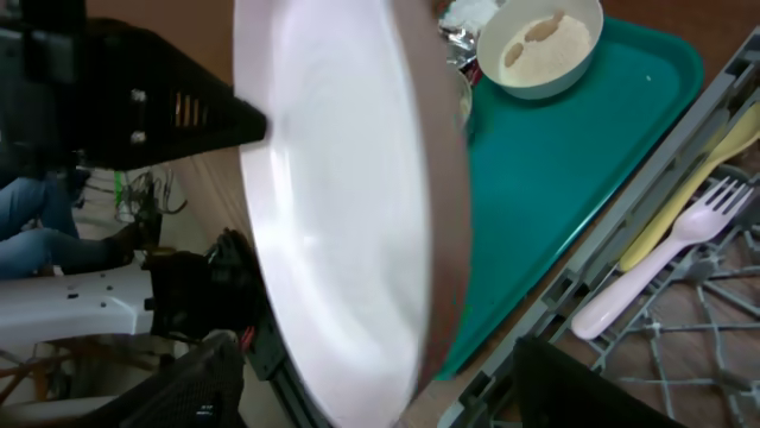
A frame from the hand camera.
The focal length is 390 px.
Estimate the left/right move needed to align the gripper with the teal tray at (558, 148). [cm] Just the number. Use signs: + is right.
18.3
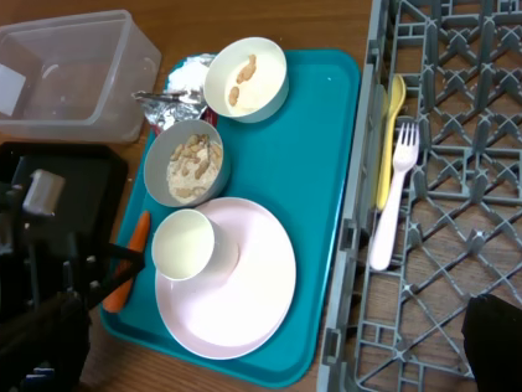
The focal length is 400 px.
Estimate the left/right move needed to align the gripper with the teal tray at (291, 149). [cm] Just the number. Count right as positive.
1.9
